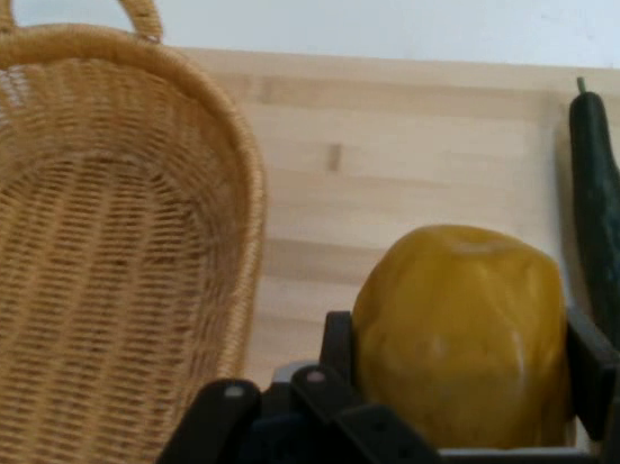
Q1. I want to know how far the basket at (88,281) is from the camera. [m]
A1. around 0.403m

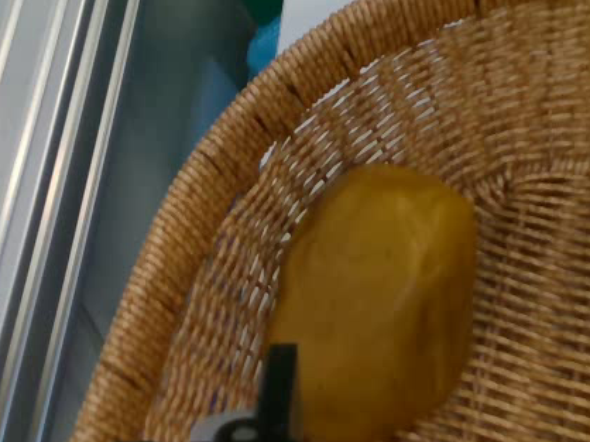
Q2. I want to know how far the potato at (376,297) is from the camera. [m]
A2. around 0.250m

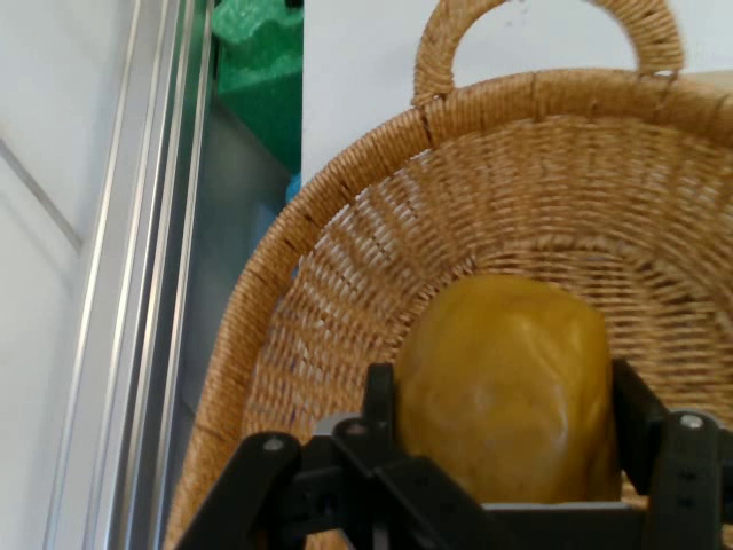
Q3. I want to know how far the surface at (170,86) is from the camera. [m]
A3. around 0.555m

